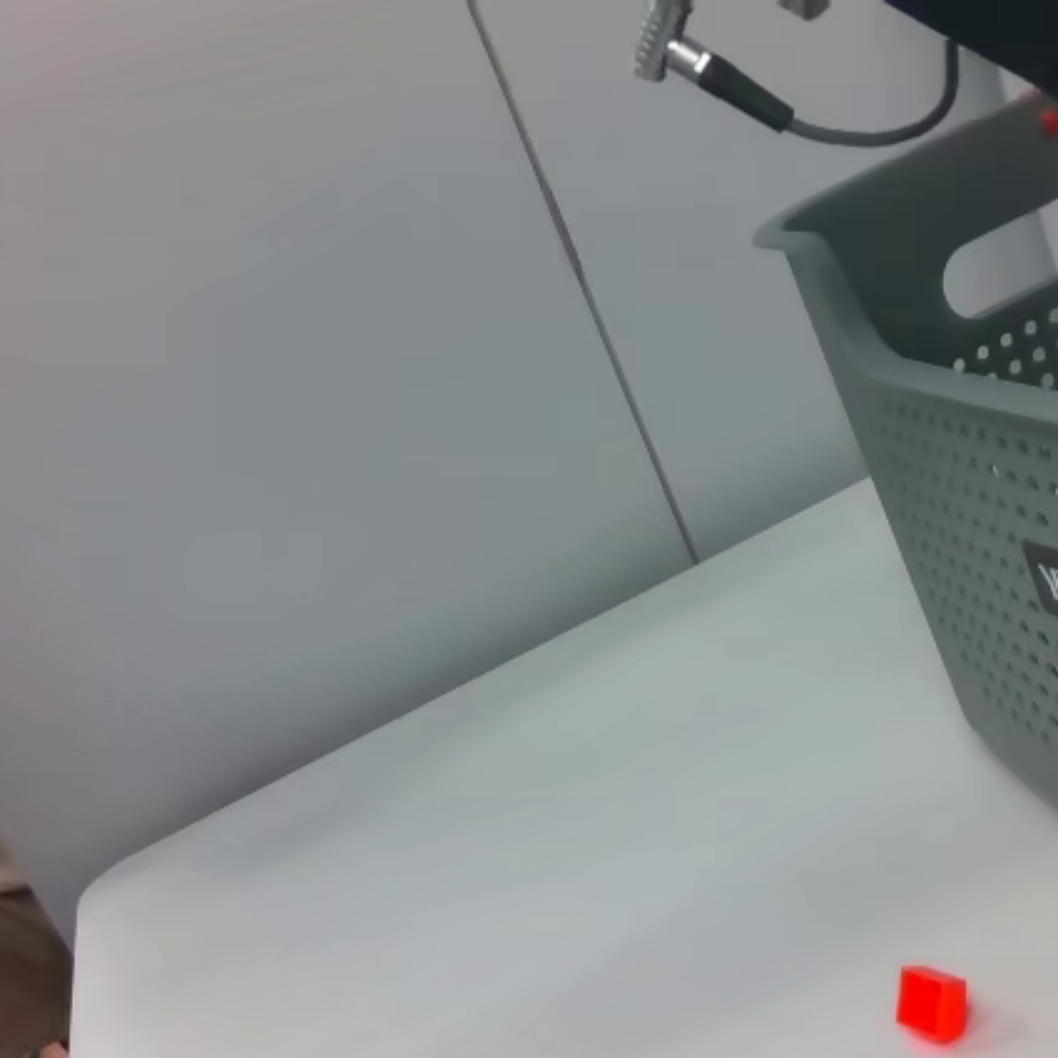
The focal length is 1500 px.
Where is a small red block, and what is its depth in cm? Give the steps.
Location: (932, 1009)
Edges: (898, 1000), (967, 1008)
Span in the image = √((967 − 898)² + (1008 − 1000)²) = 69 px
Physical span ≈ 1.9 cm
Distance from the camera = focal length × physical span / span in the image = 1500 × 1.9 / 69 = 41.3 cm
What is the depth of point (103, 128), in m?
0.714
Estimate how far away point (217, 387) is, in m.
0.758
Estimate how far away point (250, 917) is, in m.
0.658
